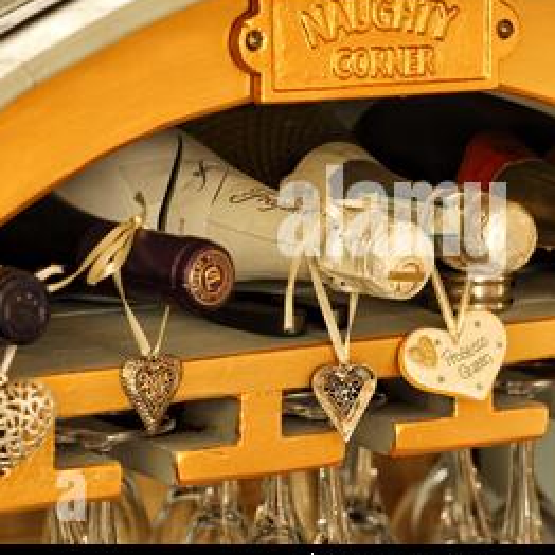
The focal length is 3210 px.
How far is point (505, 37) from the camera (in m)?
1.601
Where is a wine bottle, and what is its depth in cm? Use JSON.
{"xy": [244, 215], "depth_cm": 166.2}
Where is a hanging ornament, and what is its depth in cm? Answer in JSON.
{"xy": [149, 361], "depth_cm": 154.0}
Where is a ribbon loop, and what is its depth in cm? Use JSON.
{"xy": [111, 267], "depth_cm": 156.6}
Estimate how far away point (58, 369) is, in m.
1.534
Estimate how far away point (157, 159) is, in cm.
166.4
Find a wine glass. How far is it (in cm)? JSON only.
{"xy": [522, 460], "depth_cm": 186.1}
